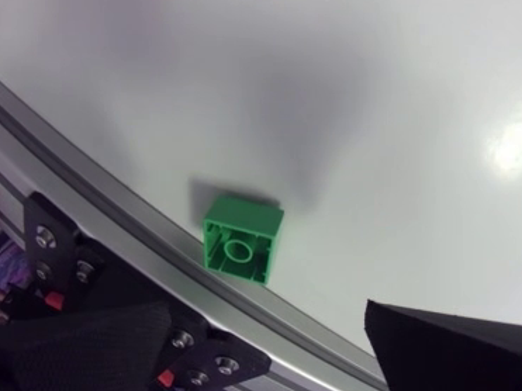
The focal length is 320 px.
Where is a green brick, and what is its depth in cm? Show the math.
Position in the image: (244, 239)
Edges: (228, 273), (248, 196)
Size in the image = sqrt((248 - 228)**2 + (273 - 196)**2) = 80 px
Real size ~ 3.7 cm
Depth = focal length * real size / size in the image = 320 * 3.7 / 80 = 14.8 cm
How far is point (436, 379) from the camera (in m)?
0.06
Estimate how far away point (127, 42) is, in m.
0.11
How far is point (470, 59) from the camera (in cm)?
8.6
